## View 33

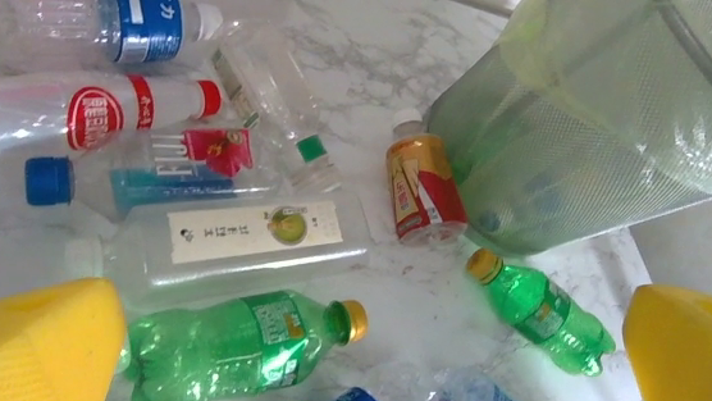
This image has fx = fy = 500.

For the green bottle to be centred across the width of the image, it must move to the left.
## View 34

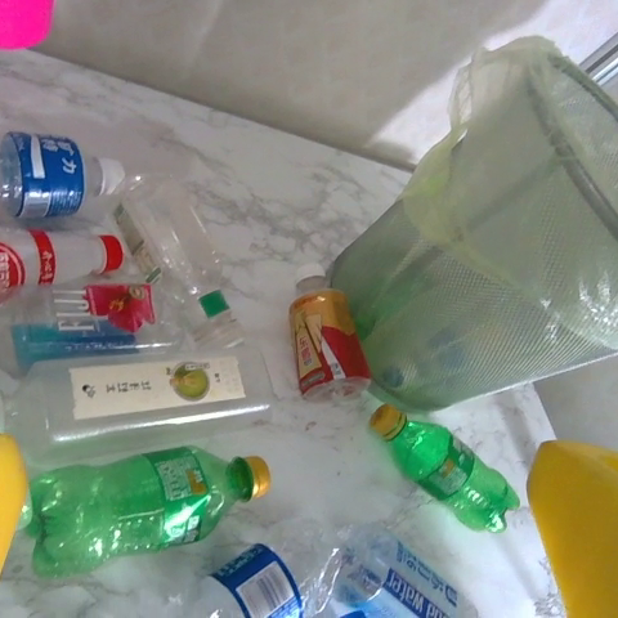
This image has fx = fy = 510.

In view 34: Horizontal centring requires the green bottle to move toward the left.
